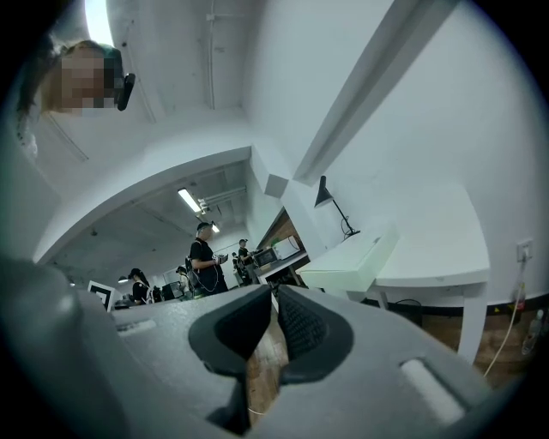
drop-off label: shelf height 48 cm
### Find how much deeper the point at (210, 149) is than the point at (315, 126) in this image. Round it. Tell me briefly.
Roughly 58 cm farther from the camera.

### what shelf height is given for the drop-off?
The shelf height given is 48 cm.

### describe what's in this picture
A fisheye view past a gripper shows a white-walled room with a white desk, a black lamp and several people in the background.

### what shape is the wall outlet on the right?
roughly rectangular

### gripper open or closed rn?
It's partly open, with a gap between the jaws.

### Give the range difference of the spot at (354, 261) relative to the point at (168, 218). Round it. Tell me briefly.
Something like -371 cm.

